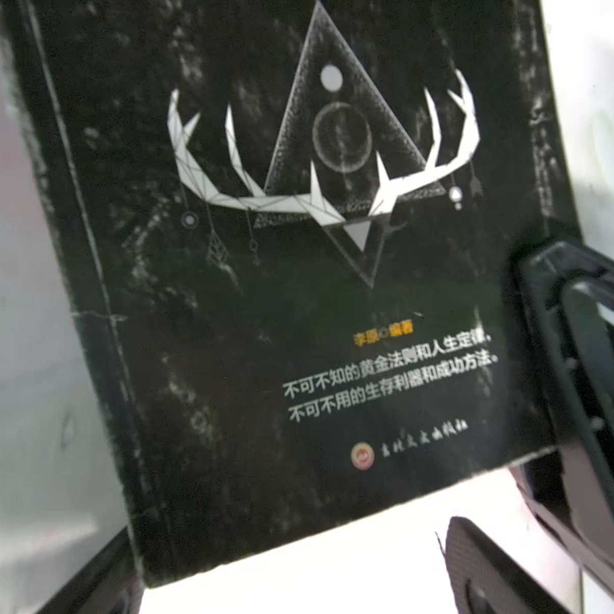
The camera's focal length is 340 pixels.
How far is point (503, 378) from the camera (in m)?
0.102
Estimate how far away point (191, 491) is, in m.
0.082
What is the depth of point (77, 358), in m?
0.088
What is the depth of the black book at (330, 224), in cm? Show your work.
Actual size ≈ 14.5 cm
Edge pixels: (69, 294), (563, 162)
Size in pixels = √((563 - 69)² + (294 - 162)²) = 511 px
Distance = focal length × actual size / size in pixels = 340 × 14.5 / 511 = 9.6 cm
